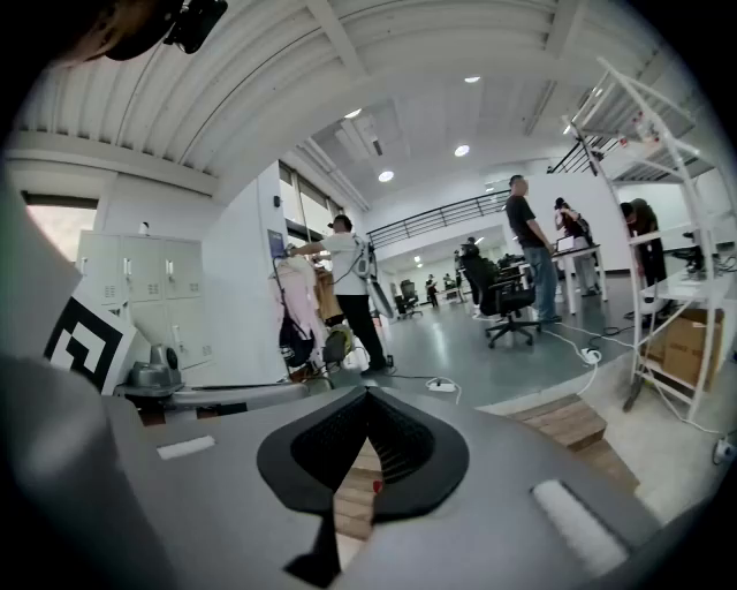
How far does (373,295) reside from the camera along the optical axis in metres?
1.47

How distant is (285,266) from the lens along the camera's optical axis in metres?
1.50

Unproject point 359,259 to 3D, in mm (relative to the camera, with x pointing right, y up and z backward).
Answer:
(-88, 311, -1438)

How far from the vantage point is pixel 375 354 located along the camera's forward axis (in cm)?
149.3

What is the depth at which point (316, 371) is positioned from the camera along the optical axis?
1.61 metres

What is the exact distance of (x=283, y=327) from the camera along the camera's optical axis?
1.47 metres

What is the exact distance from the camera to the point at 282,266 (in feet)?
4.94

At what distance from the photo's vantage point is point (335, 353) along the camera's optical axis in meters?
1.65

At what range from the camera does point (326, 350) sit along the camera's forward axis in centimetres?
162.7

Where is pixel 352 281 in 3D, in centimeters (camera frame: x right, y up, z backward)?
(-14.4, 12.5, -142.3)

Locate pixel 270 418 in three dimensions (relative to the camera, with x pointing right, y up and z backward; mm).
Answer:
(-43, -53, -60)

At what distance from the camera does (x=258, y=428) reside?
0.175 ft
